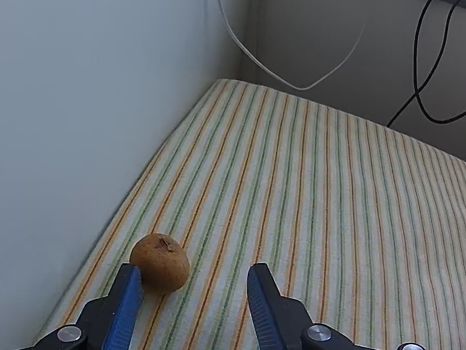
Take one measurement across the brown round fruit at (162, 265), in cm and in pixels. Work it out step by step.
Physical span ≈ 2.7 cm
Edges: (146, 235), (176, 290)
Apparent span = √((176 − 146)² + (290 − 235)²) = 63 px
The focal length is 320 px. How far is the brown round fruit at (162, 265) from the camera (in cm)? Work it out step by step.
Distance from the camera = focal length × physical span / apparent span = 320 × 2.7 / 63 = 13.7 cm
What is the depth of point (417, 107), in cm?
33.1
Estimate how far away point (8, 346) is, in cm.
9.5
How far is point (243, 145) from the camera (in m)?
0.22
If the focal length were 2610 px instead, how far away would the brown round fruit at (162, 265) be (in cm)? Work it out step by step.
Distance from the camera = focal length × physical span / apparent span = 2610 × 2.7 / 63 = 111.9 cm
